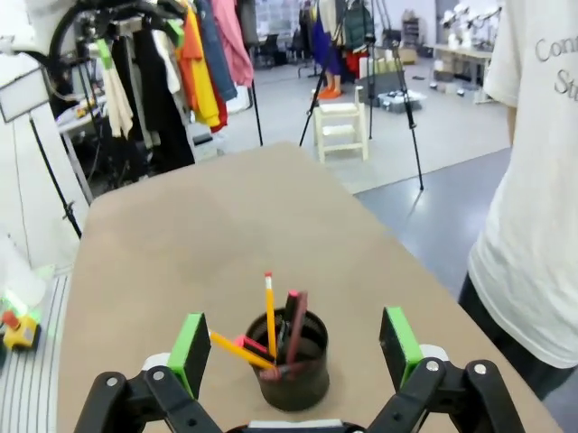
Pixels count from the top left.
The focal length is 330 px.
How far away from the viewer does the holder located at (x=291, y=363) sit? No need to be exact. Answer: 30 cm
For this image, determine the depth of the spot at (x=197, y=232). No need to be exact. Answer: 63 cm
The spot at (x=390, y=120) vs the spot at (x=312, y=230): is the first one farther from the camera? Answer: Yes
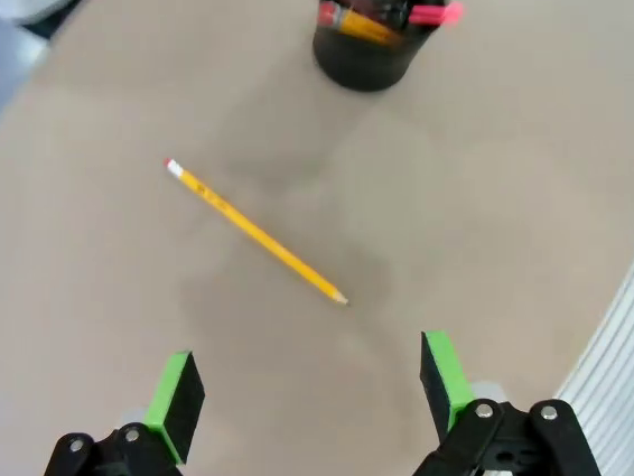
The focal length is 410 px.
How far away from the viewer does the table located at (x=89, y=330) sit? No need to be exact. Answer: 31 cm
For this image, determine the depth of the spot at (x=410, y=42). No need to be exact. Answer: 23 cm
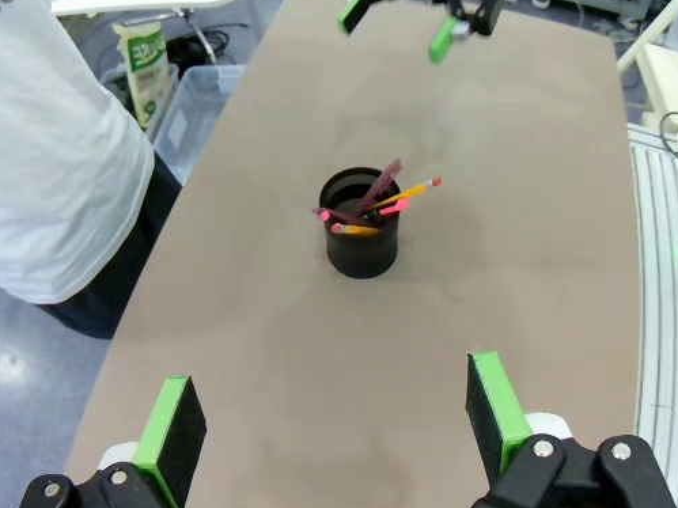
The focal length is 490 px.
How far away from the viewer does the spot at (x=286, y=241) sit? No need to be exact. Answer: 59 cm
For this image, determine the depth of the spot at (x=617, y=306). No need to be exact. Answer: 52 cm
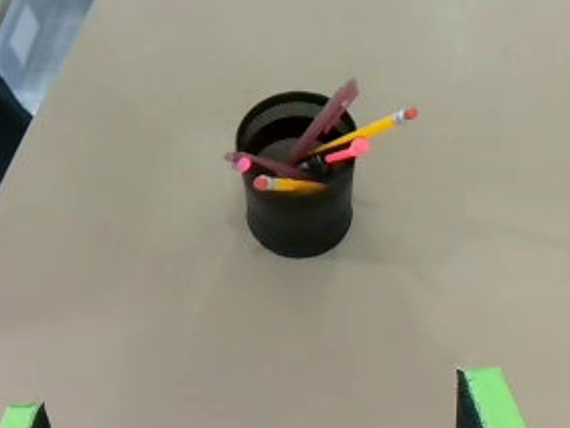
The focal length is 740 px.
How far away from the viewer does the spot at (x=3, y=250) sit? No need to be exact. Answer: 57 cm
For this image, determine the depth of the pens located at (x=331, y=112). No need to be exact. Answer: 48 cm
